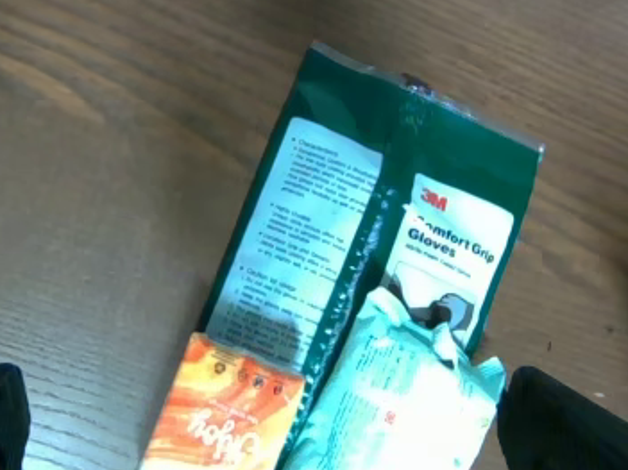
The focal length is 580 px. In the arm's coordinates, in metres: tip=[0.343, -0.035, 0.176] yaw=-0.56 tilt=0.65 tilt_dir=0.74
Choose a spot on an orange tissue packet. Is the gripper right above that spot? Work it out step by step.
Orange tissue packet: at (217, 440)
Going straight down, the gripper lands at: (180, 328)
Error right in the picture ≈ 0.013 m
Error up in the picture ≈ -0.041 m
Picture right, in the arm's axes = (cos(yaw), sin(yaw)) = (cos(-0.56), sin(-0.56)) = (0.847, -0.531)
Picture up, in the arm's axes = (-sin(yaw), cos(yaw)) = (0.531, 0.847)
Move = error right × picture right + error up × picture up = 0.013 × (0.847, -0.531) + (-0.041) × (0.531, 0.847) = (-0.011, -0.042) m
New position = tip + move = (0.343, -0.035) + (-0.011, -0.042) = (0.332, -0.077) m
Distance to move = √((-0.011)² + (-0.042)²) = 0.043 m
Lined up (within 0.02 m)? 0.043 ≥ 0.02, so no
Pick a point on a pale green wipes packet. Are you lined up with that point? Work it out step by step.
Pale green wipes packet: at (401, 419)
Going straight down, the gripper lands at: (180, 328)
Error right in the picture ≈ 0.092 m
Error up in the picture ≈ -0.037 m
Picture right, in the arm's axes = (cos(yaw), sin(yaw)) = (cos(-0.56), sin(-0.56)) = (0.847, -0.531)
Picture up, in the arm's axes = (-sin(yaw), cos(yaw)) = (0.531, 0.847)
Move = error right × picture right + error up × picture up = 0.092 × (0.847, -0.531) + (-0.037) × (0.531, 0.847) = (0.058, -0.080) m
New position = tip + move = (0.343, -0.035) + (0.058, -0.080) = (0.401, -0.115) m
Distance to move = √(0.058² + (-0.080)²) = 0.099 m
Lined up (within 0.02 m)? 0.099 ≥ 0.02, so no
